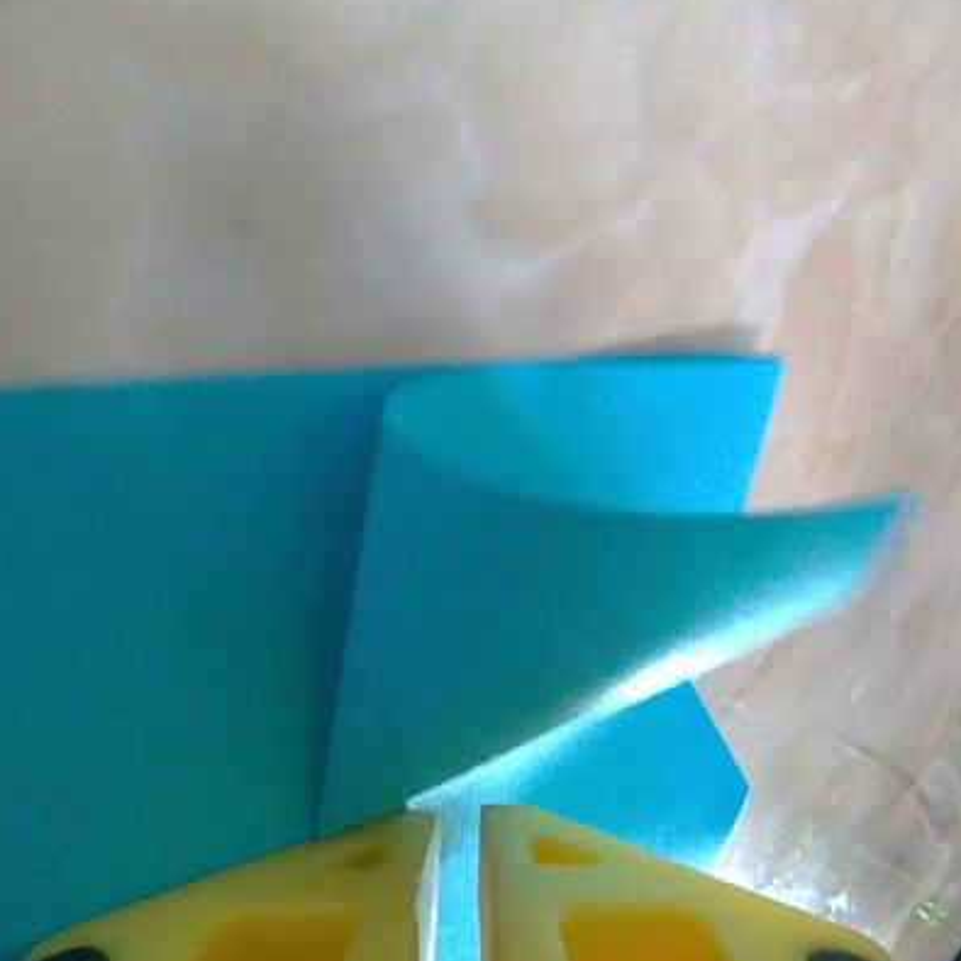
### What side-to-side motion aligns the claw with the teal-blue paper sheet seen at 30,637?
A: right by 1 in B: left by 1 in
B

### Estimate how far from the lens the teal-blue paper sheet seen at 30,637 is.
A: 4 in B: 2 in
B

